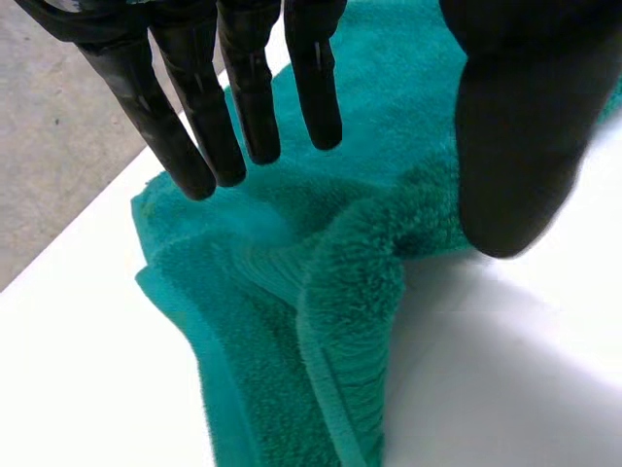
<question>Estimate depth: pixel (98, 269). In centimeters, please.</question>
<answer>39.3 centimeters</answer>
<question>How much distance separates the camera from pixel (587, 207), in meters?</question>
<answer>0.152 meters</answer>
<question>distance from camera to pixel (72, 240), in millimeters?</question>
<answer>491 millimeters</answer>
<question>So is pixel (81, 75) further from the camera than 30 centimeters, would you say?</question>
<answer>Yep</answer>
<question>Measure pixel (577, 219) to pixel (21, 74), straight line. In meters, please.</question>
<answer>0.595 meters</answer>
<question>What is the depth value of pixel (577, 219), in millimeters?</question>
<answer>151 millimeters</answer>
